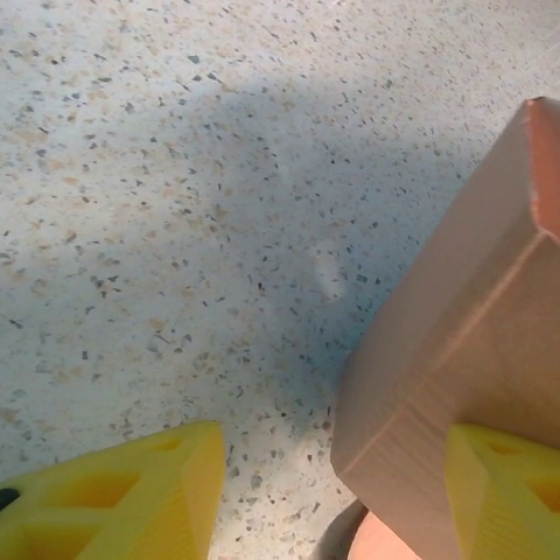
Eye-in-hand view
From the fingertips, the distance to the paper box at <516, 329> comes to 4.4 cm.
